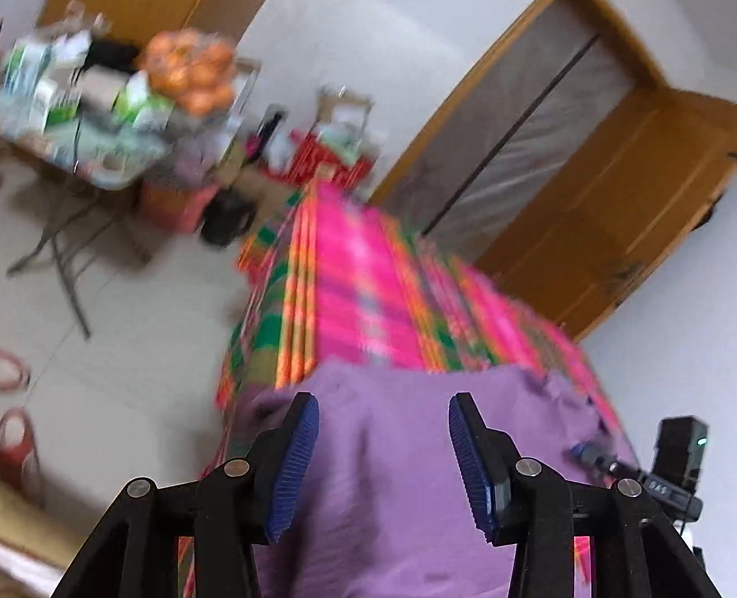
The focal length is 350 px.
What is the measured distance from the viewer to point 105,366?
0.73 metres

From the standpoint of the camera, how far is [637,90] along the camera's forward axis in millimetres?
1337

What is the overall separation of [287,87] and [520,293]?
149.5 centimetres

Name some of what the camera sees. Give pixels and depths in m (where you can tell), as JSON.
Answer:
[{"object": "cluttered folding table", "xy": [71, 145]}, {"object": "pale tiled floor", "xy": [127, 330], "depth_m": 0.852}]

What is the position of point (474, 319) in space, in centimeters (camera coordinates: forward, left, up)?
(45.4, -14.4, -2.8)

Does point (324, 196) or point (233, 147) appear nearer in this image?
point (324, 196)

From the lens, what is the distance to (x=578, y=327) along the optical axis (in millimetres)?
1172

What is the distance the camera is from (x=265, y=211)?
4.516 ft

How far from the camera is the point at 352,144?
128.7 centimetres

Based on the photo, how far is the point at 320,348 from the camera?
0.25 metres

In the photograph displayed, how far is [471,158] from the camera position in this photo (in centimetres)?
175.7

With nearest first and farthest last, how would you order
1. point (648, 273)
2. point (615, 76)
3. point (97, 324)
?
point (97, 324), point (648, 273), point (615, 76)

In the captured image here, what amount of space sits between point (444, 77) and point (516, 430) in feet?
4.92

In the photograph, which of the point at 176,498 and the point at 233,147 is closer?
the point at 176,498

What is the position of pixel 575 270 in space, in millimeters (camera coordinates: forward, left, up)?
(1333, -911, 132)

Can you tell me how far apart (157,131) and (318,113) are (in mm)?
948

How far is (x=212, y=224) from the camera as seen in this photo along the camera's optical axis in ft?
4.19

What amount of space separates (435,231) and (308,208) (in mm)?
1722
